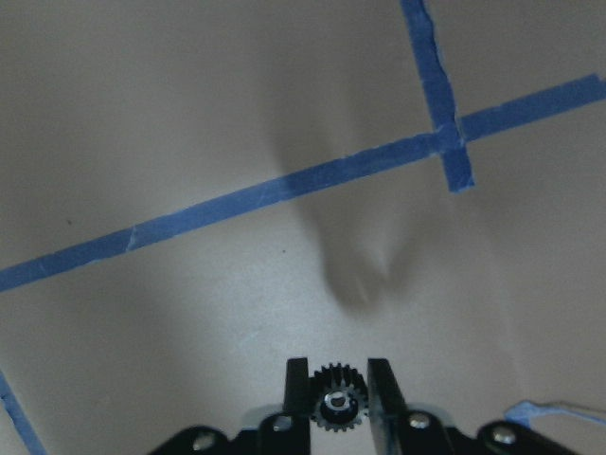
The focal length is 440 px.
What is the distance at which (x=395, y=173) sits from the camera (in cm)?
17.4

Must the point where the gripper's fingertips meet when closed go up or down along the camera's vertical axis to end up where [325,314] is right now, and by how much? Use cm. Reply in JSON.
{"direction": "up", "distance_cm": 2.0}

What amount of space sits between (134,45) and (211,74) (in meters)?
0.032

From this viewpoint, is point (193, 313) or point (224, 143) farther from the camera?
point (193, 313)

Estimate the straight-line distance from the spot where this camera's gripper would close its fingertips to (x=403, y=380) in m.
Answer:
0.051

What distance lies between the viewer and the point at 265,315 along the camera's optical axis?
197 mm

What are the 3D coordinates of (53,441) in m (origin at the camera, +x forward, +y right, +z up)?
(0.230, -0.132, -0.112)

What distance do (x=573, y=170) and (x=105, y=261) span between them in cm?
19.7

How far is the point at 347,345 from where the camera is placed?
0.644ft

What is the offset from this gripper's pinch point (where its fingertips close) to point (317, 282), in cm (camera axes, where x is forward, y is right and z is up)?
(2.9, -0.6, 3.4)

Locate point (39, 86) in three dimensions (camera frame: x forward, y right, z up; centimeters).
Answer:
(17.9, -10.9, 5.8)

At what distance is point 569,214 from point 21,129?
0.226m

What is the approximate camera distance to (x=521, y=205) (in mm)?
172

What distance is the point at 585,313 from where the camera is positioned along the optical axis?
7.13 inches

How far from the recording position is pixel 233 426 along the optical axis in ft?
0.705

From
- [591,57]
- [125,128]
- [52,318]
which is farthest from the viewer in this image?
[52,318]

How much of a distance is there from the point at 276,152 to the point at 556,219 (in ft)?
0.370

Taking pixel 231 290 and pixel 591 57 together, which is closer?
pixel 591 57

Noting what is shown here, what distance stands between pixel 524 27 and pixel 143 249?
0.174 m

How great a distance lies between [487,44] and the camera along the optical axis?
158 mm

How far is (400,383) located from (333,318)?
4.3cm

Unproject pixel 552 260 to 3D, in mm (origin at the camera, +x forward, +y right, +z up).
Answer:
(177, 99, -13)

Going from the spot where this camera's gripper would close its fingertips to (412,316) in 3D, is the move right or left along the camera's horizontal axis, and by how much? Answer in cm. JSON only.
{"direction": "right", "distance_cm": 3.4}

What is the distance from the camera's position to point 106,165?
0.608 ft

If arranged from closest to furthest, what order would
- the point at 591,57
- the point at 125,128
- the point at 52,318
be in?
the point at 591,57
the point at 125,128
the point at 52,318

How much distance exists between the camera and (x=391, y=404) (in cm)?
12.5
